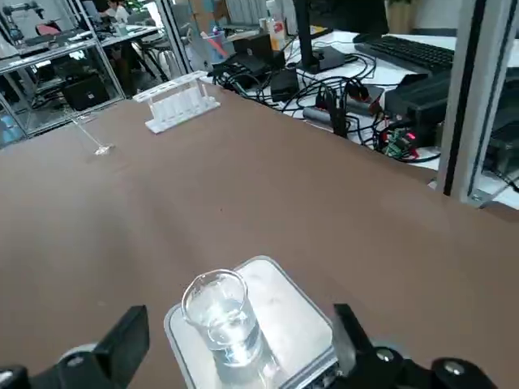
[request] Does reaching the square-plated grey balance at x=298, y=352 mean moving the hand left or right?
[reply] Pretty sure it's right.
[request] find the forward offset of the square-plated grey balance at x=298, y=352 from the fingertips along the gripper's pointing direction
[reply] Approximately 12.1 centimetres.
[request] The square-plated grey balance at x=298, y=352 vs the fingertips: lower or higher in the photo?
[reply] In the photo, the square-plated grey balance at x=298, y=352 appears lower than the fingertips.
